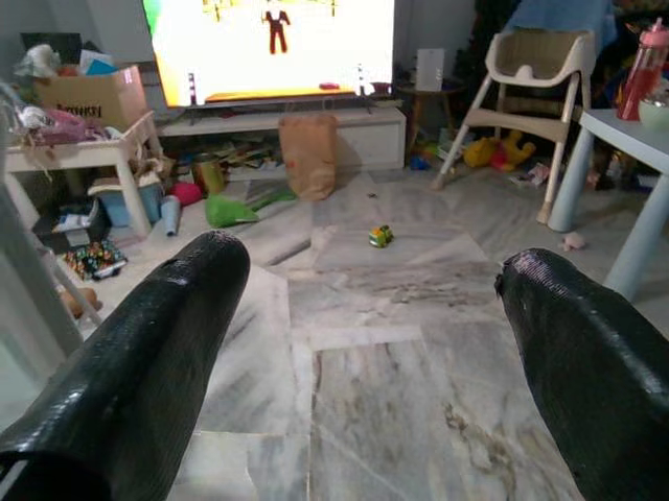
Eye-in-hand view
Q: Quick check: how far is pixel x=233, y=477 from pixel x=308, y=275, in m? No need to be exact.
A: 0.71 meters
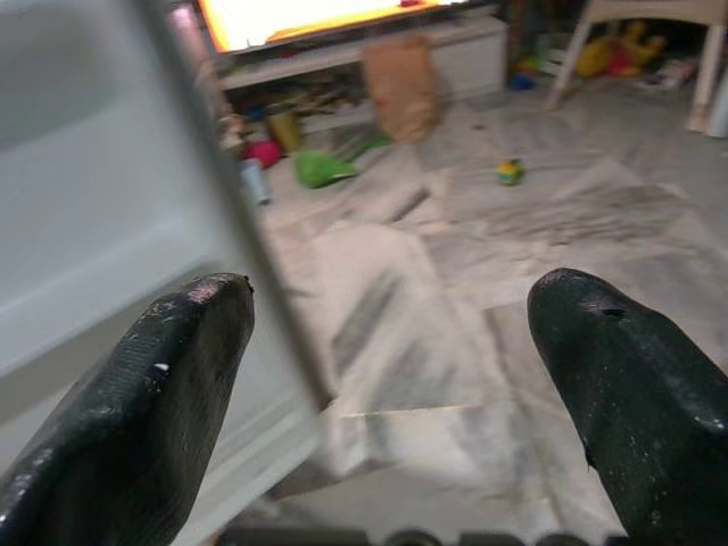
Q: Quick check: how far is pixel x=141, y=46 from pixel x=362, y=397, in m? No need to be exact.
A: 0.81 meters
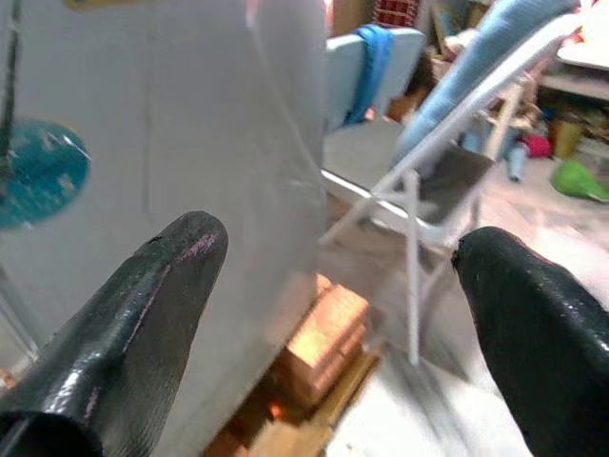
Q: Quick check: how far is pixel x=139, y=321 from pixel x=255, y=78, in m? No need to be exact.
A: 0.39 meters
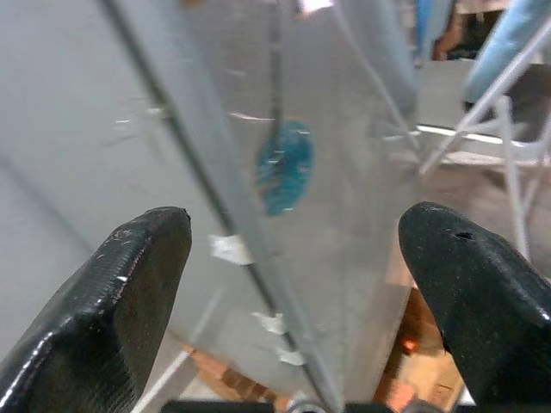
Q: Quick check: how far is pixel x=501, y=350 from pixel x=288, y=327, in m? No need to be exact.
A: 0.35 meters
